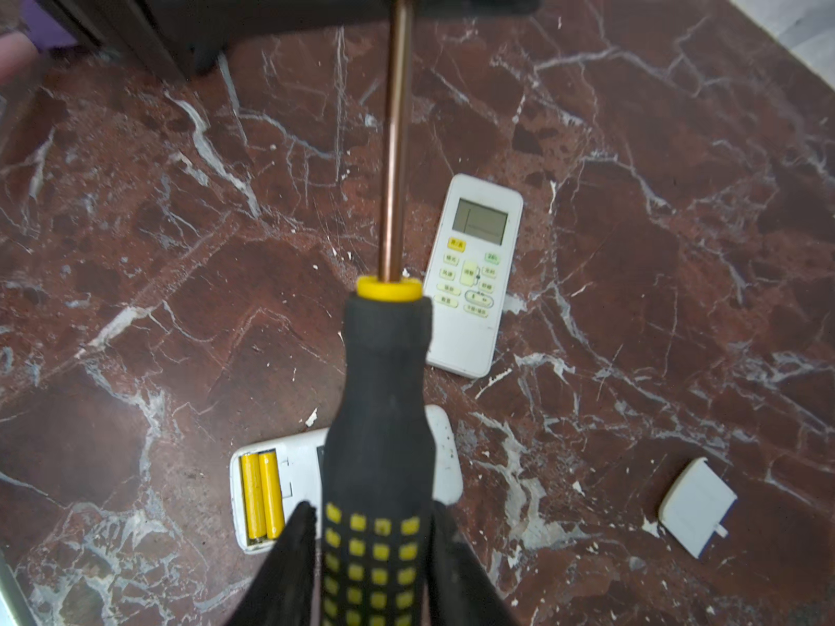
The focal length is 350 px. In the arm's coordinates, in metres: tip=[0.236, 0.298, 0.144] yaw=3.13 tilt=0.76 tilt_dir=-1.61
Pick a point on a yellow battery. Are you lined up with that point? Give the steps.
Yellow battery: at (248, 461)
Spot straight below the gripper: (361, 517)
Offset right in the picture ~ -0.063 m
Offset up in the picture ~ 0.004 m
Picture right, in the arm's axes = (cos(yaw), sin(yaw)) = (cos(3.13), sin(3.13)) = (-1.000, 0.012)
Picture up, in the arm's axes = (-sin(yaw), cos(yaw)) = (-0.012, -1.000)
Move = offset right * picture right + offset up * picture up = -0.063 * (-1.000, 0.012) + 0.004 * (-0.012, -1.000) = (0.063, -0.005) m
Target = tip + move = (0.236, 0.298) + (0.063, -0.005) = (0.299, 0.293) m
Length of the move = sqrt(0.063**2 + (-0.005)**2) = 0.063 m
Lined up (within 0.02 m)? 0.063 >= 0.02, so no
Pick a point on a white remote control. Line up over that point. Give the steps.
White remote control: at (480, 214)
Spot straight below the gripper: (361, 517)
Offset right in the picture ~ 0.088 m
Offset up in the picture ~ 0.157 m
Picture right, in the arm's axes = (cos(yaw), sin(yaw)) = (cos(3.13), sin(3.13)) = (-1.000, 0.012)
Picture up, in the arm's axes = (-sin(yaw), cos(yaw)) = (-0.012, -1.000)
Move = offset right * picture right + offset up * picture up = 0.088 * (-1.000, 0.012) + 0.157 * (-0.012, -1.000) = (-0.090, -0.156) m
Target = tip + move = (0.236, 0.298) + (-0.090, -0.156) = (0.146, 0.142) m
Length of the move = sqrt((-0.090)**2 + (-0.156)**2) = 0.180 m
Lined up before moving (within 0.02 m)? 0.180 >= 0.02, so no
